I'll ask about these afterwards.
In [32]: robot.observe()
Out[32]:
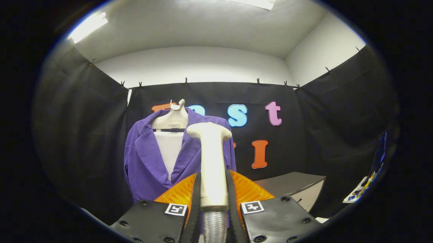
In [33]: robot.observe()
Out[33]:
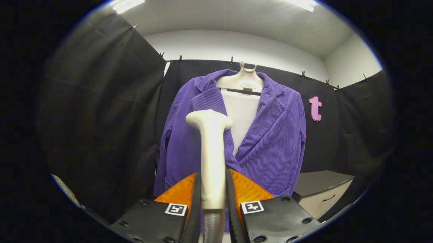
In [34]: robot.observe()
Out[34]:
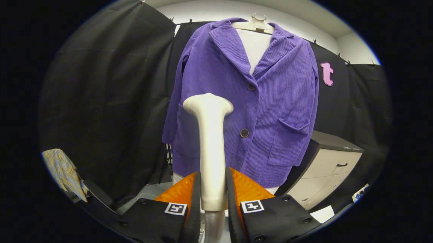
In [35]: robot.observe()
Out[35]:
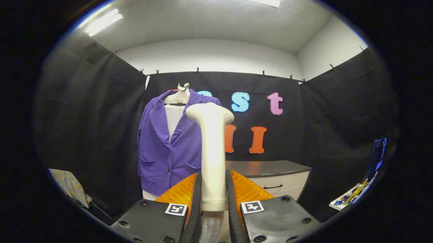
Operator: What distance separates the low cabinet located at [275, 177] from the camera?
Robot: 0.543 m.
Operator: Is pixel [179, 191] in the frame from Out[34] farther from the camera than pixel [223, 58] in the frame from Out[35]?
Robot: No.
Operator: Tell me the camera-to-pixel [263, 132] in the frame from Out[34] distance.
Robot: 0.287 m.
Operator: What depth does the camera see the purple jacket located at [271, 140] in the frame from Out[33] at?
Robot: 0.301 m.
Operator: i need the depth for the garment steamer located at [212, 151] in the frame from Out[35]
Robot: 0.143 m.
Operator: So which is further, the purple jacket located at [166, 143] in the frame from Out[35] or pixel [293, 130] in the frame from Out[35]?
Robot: Pixel [293, 130] in the frame from Out[35].
